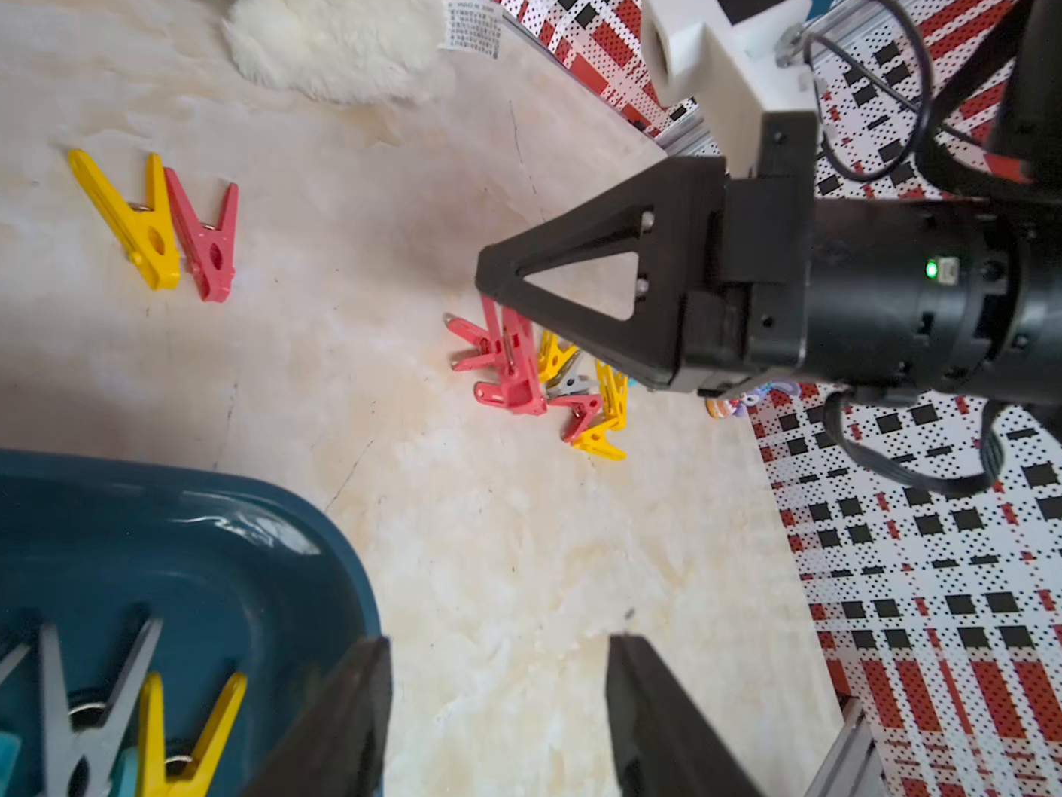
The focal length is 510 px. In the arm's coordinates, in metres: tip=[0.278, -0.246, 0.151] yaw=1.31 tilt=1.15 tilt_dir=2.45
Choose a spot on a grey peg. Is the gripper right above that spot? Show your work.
Grey peg: pixel (90, 745)
Where the gripper would land: (241, 672)
Error right in the picture ≈ -0.039 m
Error up in the picture ≈ -0.017 m
Picture right, in the arm's axes = (cos(yaw), sin(yaw)) = (cos(1.31), sin(1.31)) = (0.258, 0.966)
Picture up, in the arm's axes = (-sin(yaw), cos(yaw)) = (-0.966, 0.258)
Move = error right × picture right + error up × picture up = -0.039 × (0.258, 0.966) + (-0.017) × (-0.966, 0.258) = (0.006, -0.042) m
Goal = tip + move = (0.278, -0.246) + (0.006, -0.042) = (0.284, -0.288) m
Distance to move = √(0.006² + (-0.042)²) = 0.042 m
Lined up (within 0.02 m)? 0.042 ≥ 0.02, so no
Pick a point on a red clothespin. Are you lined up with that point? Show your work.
Red clothespin: pixel (205, 242)
Where the gripper would land: (241, 672)
Error right in the picture ≈ -0.052 m
Error up in the picture ≈ 0.149 m
Picture right, in the arm's axes = (cos(yaw), sin(yaw)) = (cos(1.31), sin(1.31)) = (0.258, 0.966)
Picture up, in the arm's axes = (-sin(yaw), cos(yaw)) = (-0.966, 0.258)
Move = error right × picture right + error up × picture up = -0.052 × (0.258, 0.966) + 0.149 × (-0.966, 0.258) = (-0.157, -0.012) m
Goal = tip + move = (0.278, -0.246) + (-0.157, -0.012) = (0.121, -0.258) m
Distance to move = √((-0.157)² + (-0.012)²) = 0.157 m
Lined up (within 0.02 m)? 0.157 ≥ 0.02, so no
